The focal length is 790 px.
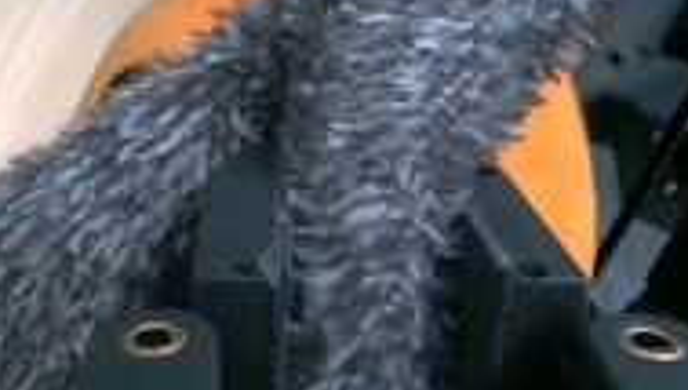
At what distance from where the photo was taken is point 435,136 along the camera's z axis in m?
0.094

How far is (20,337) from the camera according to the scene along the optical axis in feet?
0.304

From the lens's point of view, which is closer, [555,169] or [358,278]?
[358,278]

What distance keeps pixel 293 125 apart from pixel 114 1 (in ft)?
0.677

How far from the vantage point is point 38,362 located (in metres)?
0.092

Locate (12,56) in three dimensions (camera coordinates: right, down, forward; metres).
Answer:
(-0.107, -0.045, 0.246)

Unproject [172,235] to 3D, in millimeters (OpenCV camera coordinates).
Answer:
(-22, 5, 100)

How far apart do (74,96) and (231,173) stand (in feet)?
0.540

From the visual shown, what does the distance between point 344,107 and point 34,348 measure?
0.047m

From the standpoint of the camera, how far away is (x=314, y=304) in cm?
8.7

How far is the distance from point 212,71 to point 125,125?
0.015m

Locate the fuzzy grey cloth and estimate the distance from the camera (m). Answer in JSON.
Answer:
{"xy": [369, 107], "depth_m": 0.095}

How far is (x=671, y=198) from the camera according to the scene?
141.5 centimetres

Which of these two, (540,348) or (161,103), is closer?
(540,348)

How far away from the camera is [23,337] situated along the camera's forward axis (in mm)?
93

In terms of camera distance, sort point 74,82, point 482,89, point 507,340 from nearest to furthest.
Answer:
point 507,340 < point 482,89 < point 74,82

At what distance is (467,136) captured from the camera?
0.321 feet

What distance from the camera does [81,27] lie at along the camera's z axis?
266 millimetres
